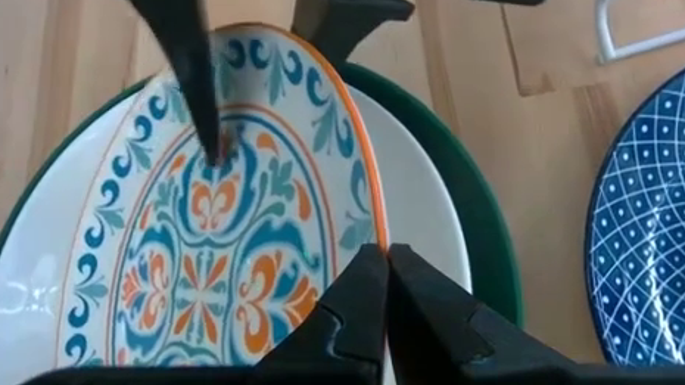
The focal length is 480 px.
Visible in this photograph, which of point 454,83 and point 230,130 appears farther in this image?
point 454,83

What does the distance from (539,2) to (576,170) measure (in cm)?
9.6

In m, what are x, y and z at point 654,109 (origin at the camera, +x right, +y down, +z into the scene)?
(0.134, -0.035, 0.200)

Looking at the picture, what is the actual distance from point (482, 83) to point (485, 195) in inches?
3.17

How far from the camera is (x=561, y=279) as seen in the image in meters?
0.21

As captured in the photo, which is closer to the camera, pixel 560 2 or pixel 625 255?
pixel 625 255

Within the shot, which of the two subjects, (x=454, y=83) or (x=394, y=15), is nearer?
(x=394, y=15)

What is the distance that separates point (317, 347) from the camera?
6.2 cm

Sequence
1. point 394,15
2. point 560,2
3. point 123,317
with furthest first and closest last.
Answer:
point 560,2
point 123,317
point 394,15

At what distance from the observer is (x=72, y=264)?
23.2 cm

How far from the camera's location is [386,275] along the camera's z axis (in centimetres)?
8.8

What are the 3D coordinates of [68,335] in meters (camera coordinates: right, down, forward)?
(-0.126, 0.066, 0.223)

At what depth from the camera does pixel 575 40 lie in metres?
0.24

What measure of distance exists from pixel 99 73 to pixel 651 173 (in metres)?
0.31

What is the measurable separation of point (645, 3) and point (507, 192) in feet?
0.41

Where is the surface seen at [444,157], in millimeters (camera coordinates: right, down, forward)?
(43, -15, 200)

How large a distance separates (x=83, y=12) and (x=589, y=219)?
1.089 ft

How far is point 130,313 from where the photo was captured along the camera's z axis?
0.697ft

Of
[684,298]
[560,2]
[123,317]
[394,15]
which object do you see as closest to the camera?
[394,15]

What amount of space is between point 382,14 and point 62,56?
254 millimetres

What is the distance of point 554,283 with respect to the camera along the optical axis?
0.21 meters

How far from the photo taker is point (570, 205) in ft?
0.71

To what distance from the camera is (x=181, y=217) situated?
205 millimetres
